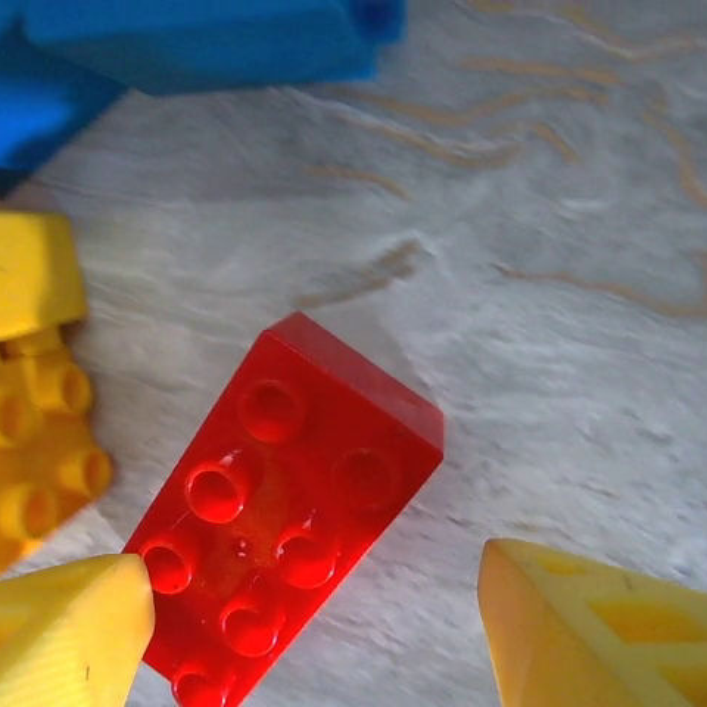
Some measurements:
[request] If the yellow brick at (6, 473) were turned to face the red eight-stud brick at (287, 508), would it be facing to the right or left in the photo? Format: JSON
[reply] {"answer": "right"}
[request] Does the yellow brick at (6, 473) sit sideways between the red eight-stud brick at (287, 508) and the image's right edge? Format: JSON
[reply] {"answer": "no"}
